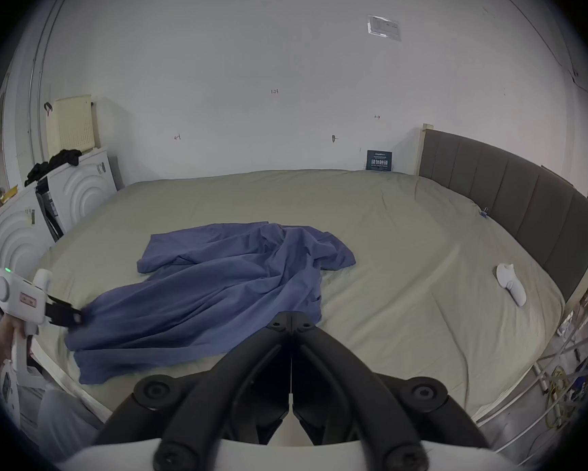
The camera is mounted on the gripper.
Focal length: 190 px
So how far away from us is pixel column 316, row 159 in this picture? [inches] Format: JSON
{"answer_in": 43.3}
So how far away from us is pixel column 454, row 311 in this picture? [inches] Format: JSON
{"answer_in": 10.6}
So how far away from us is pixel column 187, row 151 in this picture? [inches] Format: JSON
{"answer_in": 40.8}
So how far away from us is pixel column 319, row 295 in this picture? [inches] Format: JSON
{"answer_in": 12.8}
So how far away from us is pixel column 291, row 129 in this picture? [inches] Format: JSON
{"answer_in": 39.4}
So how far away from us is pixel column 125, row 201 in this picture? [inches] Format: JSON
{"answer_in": 30.1}
